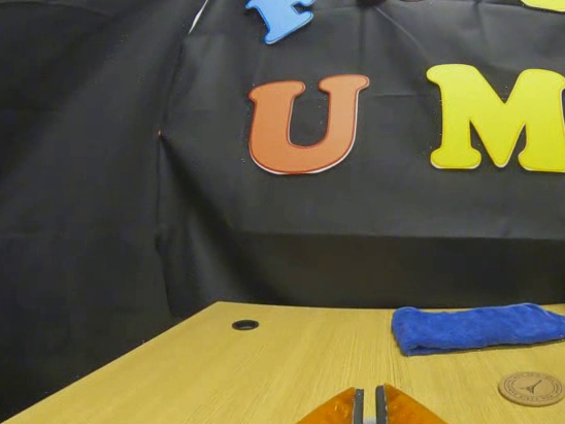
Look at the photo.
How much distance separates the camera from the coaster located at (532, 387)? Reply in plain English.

The depth is 10.0 inches.

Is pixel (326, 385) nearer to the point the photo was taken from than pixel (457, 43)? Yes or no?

yes

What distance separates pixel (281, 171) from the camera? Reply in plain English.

Around 31.1 inches.

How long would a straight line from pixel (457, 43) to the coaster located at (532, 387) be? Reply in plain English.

I'd say 32.7 inches.

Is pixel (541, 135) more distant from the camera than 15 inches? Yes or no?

yes

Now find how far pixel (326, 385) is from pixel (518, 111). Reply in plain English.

Estimated: 28.4 inches.

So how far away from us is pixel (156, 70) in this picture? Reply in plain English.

I'd estimate 34.5 inches.

